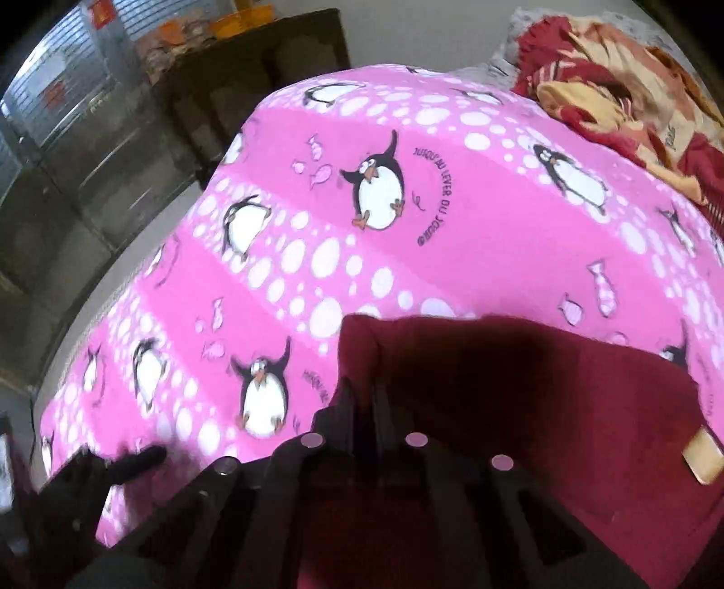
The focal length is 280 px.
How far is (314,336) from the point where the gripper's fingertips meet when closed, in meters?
0.043

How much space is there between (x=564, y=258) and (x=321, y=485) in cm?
12.4

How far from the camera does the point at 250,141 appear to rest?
0.210 meters

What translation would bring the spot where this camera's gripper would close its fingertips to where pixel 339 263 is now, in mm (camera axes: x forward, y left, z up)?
(26, 12, 64)

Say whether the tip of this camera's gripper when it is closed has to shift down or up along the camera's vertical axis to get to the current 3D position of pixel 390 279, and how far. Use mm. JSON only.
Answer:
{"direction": "up", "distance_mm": 53}

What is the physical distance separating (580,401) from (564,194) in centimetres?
9.3

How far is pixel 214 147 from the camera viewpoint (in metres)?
1.515

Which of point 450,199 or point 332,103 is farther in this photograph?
point 332,103

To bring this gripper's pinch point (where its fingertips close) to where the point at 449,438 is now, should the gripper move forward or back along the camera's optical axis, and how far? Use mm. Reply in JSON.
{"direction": "back", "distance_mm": 24}

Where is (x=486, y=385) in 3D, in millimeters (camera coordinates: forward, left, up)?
(102, -52, -30)

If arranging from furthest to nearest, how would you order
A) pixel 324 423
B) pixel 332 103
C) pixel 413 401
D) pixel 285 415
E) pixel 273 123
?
1. pixel 273 123
2. pixel 332 103
3. pixel 285 415
4. pixel 413 401
5. pixel 324 423

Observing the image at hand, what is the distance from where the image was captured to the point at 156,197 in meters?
1.503

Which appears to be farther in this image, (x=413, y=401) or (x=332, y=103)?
(x=332, y=103)

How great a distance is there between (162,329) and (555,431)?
258mm

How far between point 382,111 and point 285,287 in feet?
0.430

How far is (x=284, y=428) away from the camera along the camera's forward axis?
0.466 ft

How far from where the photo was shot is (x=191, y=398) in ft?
0.515

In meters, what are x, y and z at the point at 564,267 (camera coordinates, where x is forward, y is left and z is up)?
(0.093, -0.088, 0.019)

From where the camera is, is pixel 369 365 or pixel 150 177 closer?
pixel 369 365

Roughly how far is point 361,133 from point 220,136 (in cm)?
117.5

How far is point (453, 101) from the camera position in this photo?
0.451 ft

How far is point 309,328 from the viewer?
0.517 ft

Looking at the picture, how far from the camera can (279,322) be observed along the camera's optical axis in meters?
0.163

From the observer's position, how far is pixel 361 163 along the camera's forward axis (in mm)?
149

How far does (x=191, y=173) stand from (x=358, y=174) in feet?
6.794

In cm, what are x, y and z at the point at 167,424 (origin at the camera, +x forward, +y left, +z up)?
(15.3, 13.7, -8.1)

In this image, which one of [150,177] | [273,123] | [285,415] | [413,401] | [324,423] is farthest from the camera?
[150,177]
